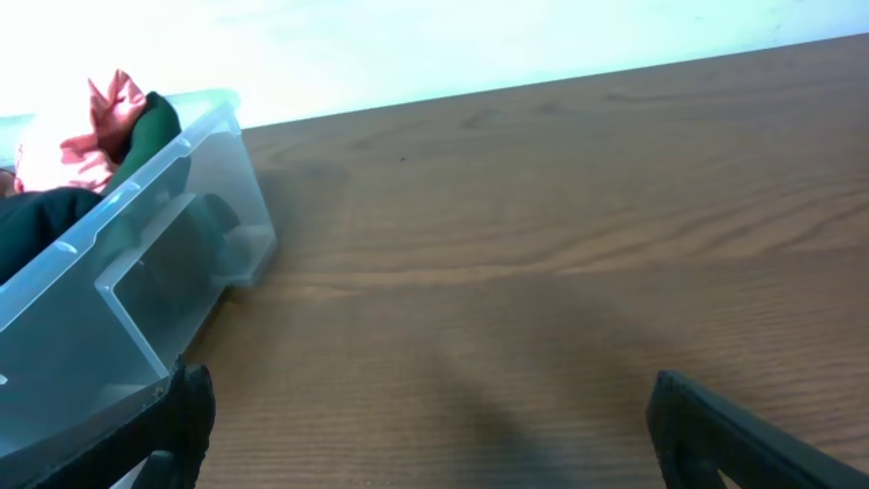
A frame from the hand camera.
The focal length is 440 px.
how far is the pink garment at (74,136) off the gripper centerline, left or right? 25.0 centimetres left
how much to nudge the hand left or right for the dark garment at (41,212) 22.7 centimetres left
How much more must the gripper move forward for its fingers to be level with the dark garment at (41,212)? 16.4 centimetres
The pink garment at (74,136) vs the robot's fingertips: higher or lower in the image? higher
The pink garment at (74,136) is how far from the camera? 30.3 centimetres
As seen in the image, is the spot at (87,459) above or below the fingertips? below
